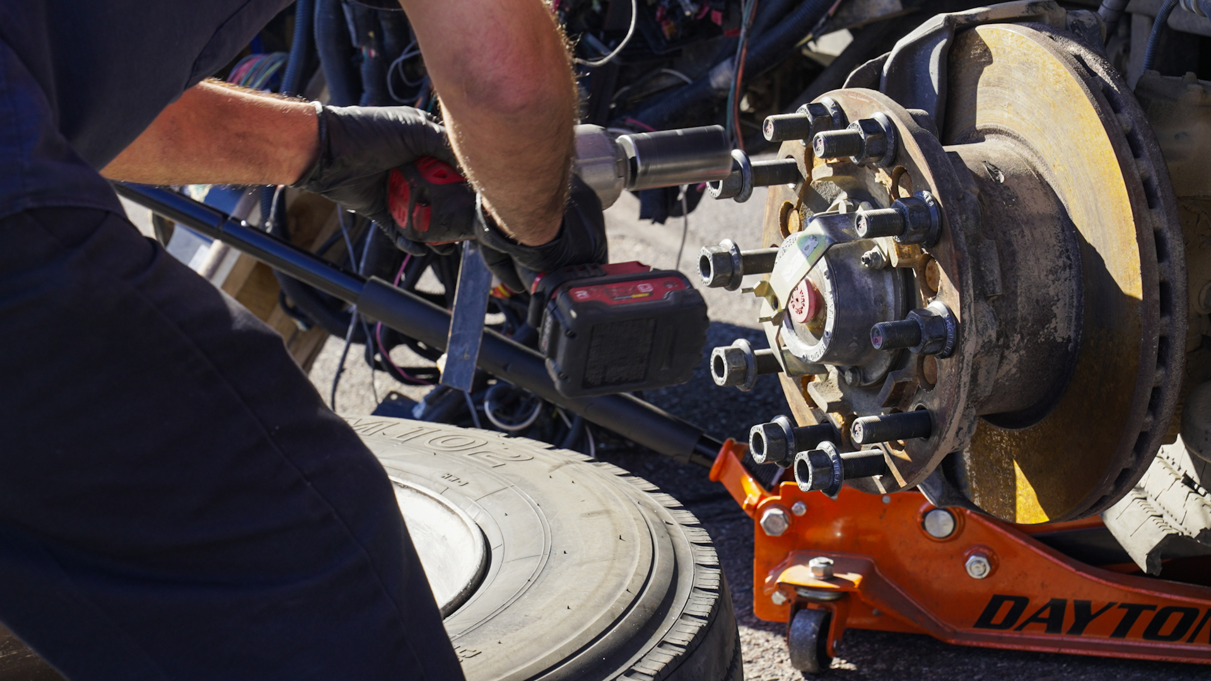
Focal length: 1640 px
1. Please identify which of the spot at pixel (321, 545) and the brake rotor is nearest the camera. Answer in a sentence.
Of the spot at pixel (321, 545) and the brake rotor, the camera is closer to the spot at pixel (321, 545).
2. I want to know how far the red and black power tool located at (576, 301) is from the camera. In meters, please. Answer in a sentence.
The camera sees the red and black power tool located at (576, 301) at a depth of 1.26m.
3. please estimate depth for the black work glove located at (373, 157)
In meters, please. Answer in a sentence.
The black work glove located at (373, 157) lies at roughly 1.37m from the camera.
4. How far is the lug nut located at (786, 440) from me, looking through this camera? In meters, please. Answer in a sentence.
The lug nut located at (786, 440) lies at roughly 1.24m from the camera.
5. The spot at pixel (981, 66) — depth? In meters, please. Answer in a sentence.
The range from the camera to the spot at pixel (981, 66) is 1.26m.
